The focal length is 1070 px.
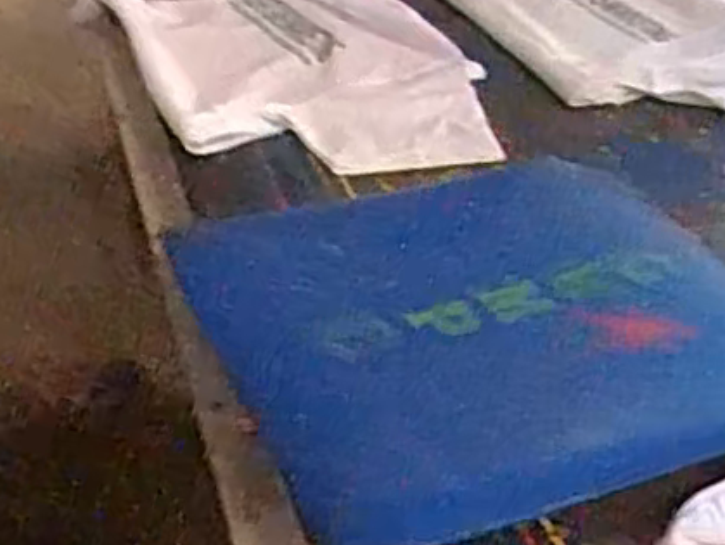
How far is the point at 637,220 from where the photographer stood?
909 mm

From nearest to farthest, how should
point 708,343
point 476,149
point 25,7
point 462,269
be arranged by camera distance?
point 708,343 → point 462,269 → point 476,149 → point 25,7

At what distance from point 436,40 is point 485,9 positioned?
4.75 inches

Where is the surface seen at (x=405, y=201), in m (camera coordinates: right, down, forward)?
(0.039, -0.063, 0.954)

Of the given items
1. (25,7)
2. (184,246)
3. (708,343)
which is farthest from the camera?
(25,7)

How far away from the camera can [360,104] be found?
114.5cm

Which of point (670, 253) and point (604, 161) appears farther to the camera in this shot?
point (604, 161)

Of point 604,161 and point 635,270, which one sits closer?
point 635,270

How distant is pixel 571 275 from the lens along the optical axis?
0.812 metres

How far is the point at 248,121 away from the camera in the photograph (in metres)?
1.073

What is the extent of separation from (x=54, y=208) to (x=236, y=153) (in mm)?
834

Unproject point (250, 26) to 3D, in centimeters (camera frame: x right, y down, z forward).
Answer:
(-13.1, -28.9, 128.2)

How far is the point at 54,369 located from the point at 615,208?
1.065 metres

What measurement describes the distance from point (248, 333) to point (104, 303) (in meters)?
0.895

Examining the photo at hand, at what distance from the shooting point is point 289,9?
135.6 cm

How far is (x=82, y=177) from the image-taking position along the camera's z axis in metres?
1.808

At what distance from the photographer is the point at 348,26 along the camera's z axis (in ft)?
4.270

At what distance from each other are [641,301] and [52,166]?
127.1 cm

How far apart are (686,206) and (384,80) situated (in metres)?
0.385

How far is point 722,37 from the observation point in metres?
1.194

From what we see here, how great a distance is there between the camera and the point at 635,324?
0.767m

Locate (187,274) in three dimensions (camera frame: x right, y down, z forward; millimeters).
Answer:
(-147, 2, 910)

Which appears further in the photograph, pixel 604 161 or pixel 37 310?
pixel 37 310
